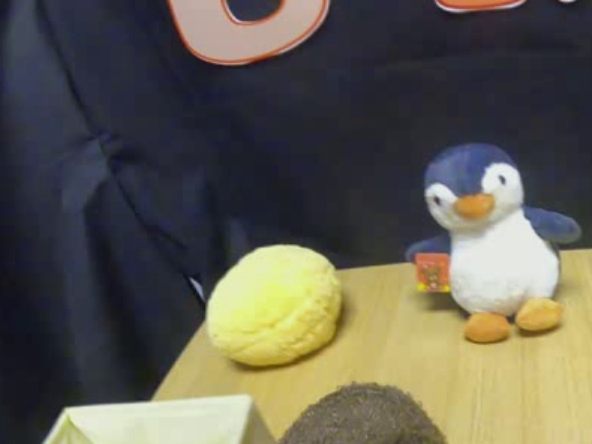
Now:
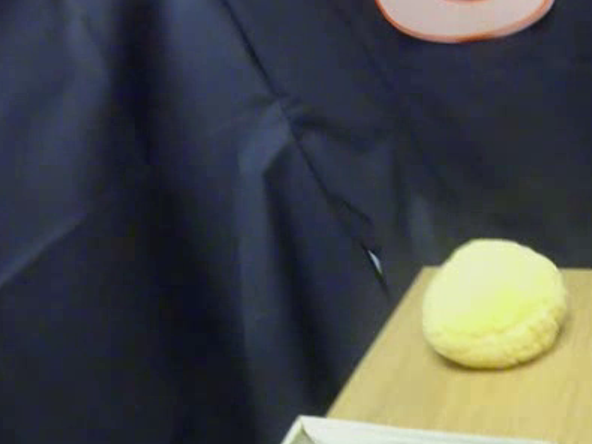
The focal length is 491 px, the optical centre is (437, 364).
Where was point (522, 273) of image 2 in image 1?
[291, 269]
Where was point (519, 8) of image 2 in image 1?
[298, 23]
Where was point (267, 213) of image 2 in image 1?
[89, 245]
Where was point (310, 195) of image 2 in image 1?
[129, 225]
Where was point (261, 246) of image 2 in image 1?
[85, 277]
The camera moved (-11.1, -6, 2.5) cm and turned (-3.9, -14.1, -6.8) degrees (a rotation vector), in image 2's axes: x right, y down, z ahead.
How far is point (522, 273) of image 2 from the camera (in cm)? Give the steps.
Same point in image 1: (291, 269)
Lens distortion: too large to triangulate
Depth by eye ≈ 51.8 cm
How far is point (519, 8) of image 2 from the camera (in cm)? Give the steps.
Same point in image 1: (298, 23)
Lens distortion: too large to triangulate
Depth by eye ≈ 47.2 cm
